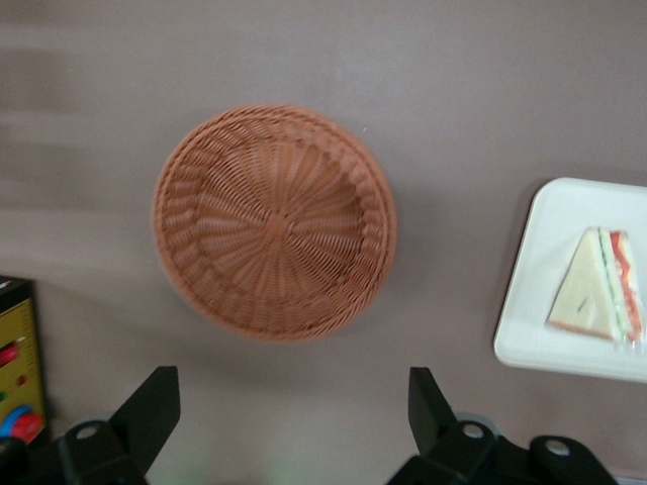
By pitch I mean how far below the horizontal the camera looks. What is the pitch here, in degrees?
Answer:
73
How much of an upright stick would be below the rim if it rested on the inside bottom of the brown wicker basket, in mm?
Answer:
46
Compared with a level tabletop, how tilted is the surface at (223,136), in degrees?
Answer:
56
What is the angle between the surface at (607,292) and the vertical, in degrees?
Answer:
89
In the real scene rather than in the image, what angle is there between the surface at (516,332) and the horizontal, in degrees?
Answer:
3
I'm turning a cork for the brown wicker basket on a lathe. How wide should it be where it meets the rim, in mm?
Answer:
275
